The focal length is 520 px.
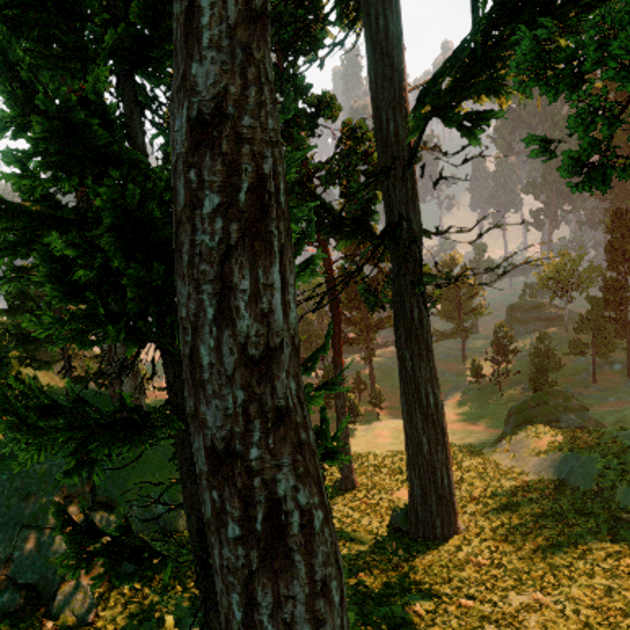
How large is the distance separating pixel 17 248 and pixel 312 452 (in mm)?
4467

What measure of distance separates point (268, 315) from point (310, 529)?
1.50 m

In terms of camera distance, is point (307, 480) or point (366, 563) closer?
point (307, 480)

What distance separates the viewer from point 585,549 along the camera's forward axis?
17.2m

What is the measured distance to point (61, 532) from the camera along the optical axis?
7.91m

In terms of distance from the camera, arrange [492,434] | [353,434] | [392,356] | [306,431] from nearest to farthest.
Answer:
[306,431]
[492,434]
[353,434]
[392,356]

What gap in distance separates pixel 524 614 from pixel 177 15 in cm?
1537

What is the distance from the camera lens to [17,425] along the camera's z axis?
552cm

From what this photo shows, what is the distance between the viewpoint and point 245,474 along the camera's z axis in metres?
3.41

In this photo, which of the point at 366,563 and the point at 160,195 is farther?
the point at 366,563

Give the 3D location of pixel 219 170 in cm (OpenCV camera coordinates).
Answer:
(-59, -87, 324)

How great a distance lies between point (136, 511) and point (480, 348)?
5887cm

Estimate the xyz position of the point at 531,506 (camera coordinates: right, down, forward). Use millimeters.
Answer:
(9057, 8130, 21888)

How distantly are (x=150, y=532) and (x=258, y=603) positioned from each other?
64.2 feet

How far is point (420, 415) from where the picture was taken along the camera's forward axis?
794 inches

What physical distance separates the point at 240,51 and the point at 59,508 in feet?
25.2

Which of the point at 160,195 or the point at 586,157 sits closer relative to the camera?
the point at 160,195

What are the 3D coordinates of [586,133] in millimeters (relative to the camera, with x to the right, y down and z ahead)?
(5130, -3409, 10386)

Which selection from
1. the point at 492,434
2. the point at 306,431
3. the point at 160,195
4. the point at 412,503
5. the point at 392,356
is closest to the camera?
the point at 306,431

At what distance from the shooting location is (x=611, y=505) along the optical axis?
67.6 ft

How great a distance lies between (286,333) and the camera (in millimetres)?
3505

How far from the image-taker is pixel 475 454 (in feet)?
110

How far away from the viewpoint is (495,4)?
1330 cm
